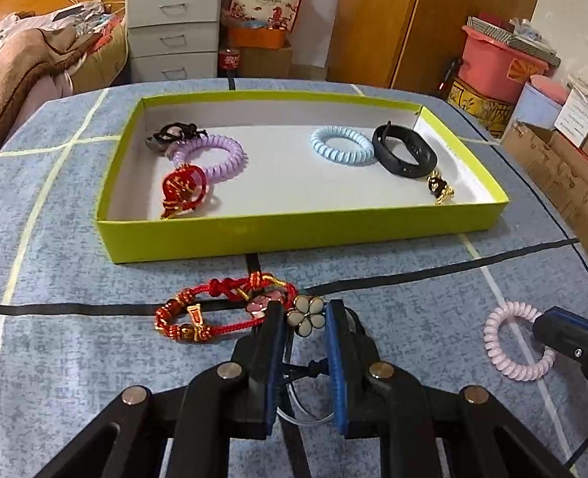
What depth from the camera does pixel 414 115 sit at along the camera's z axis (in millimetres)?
291

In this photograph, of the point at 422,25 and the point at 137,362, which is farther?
the point at 422,25

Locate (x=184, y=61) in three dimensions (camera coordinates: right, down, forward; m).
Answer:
(-0.454, -0.721, 1.077)

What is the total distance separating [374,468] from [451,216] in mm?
157

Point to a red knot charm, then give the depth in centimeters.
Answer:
[184, 189], 18.0 centimeters

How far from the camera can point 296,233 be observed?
166 mm

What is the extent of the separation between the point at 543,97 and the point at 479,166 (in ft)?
2.659

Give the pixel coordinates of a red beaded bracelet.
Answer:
[217, 312]

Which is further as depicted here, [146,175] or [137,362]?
[146,175]

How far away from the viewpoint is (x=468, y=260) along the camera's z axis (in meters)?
0.193

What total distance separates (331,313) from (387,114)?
248 mm

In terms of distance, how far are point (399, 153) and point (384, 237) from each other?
11.7 cm

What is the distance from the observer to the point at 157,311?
13.8 centimetres

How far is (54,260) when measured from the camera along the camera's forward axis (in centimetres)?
14.7

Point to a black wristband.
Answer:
(405, 156)

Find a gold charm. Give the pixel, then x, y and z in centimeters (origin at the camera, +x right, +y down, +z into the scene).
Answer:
(441, 188), at (11.5, -3.9, 22.5)

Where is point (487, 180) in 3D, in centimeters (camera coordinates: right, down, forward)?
(15.8, -4.7, 21.8)

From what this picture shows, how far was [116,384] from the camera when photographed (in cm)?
11.4

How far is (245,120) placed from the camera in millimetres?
259

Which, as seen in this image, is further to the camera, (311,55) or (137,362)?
(311,55)

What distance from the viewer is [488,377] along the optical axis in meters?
0.138

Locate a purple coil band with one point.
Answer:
(209, 151)

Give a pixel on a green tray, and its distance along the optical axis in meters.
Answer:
(308, 230), 0.166 meters
